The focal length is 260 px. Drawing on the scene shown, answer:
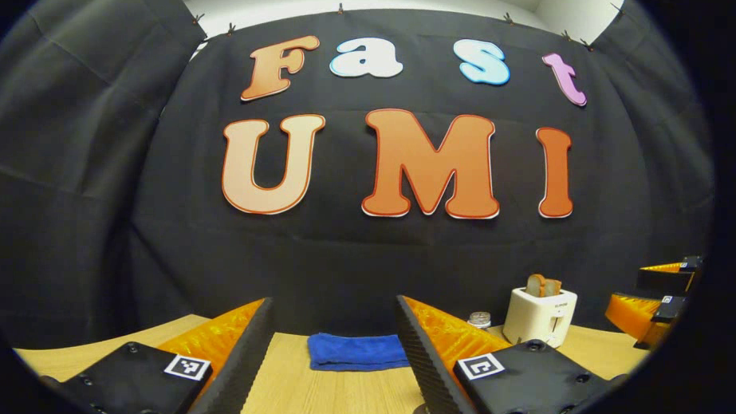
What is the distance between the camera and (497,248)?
626 millimetres

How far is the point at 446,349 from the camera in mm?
92

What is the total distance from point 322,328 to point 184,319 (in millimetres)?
429

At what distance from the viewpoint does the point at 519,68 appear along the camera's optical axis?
71.2cm

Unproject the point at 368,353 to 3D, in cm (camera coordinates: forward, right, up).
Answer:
(49.9, 1.5, -38.4)

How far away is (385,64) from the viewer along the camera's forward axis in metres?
0.72

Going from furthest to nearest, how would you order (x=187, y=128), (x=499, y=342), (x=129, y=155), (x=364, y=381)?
(x=187, y=128) → (x=129, y=155) → (x=364, y=381) → (x=499, y=342)

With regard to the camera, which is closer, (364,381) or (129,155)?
(364,381)

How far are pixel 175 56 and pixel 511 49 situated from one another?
1393mm

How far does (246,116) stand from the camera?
0.71 metres

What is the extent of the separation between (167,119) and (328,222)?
2.472 feet

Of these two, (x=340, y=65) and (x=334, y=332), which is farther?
(x=340, y=65)

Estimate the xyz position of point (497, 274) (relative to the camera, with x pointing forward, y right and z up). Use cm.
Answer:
(61.3, 35.9, -21.2)

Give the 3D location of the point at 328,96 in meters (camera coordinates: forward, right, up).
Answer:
(0.708, -0.112, 0.382)

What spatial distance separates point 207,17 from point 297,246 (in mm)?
1587

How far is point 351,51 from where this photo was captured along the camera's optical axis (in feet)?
2.44

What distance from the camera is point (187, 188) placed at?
666 mm

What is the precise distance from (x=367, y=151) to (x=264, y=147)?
0.31 m

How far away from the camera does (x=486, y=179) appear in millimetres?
650

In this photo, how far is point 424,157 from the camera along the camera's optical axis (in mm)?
652

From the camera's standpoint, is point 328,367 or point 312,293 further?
point 312,293

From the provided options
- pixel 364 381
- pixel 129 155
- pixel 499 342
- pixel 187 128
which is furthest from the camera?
pixel 187 128

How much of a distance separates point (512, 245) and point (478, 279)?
141 mm
